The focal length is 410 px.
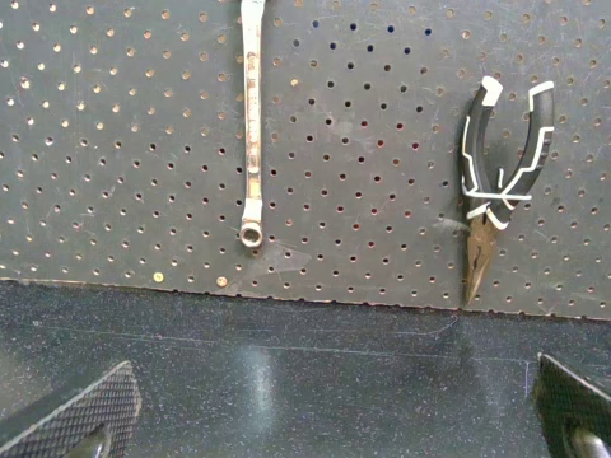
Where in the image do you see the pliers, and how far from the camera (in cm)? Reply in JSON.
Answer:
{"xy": [476, 143], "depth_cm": 28.5}

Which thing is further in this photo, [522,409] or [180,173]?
[180,173]

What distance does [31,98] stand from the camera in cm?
31.1

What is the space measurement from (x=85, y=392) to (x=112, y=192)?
27.1 centimetres

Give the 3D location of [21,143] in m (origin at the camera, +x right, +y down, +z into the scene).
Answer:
(-0.214, -0.065, 0.320)

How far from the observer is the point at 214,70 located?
0.970 feet

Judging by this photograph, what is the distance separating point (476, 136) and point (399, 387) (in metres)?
0.18

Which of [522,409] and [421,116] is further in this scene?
[421,116]

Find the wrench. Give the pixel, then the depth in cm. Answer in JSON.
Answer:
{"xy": [251, 121], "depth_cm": 29.7}

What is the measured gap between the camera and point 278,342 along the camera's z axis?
0.30 metres

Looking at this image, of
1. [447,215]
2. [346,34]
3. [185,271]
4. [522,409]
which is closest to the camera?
[522,409]

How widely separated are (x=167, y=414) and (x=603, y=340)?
12.60 inches

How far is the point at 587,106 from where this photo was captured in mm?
282

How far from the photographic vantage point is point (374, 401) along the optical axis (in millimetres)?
260

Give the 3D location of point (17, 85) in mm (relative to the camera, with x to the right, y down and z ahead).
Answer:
(-209, -104, 309)

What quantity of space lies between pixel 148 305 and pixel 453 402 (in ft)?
0.78

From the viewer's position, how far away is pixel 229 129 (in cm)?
30.6

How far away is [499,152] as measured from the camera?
0.30 metres

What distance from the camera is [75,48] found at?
299 mm
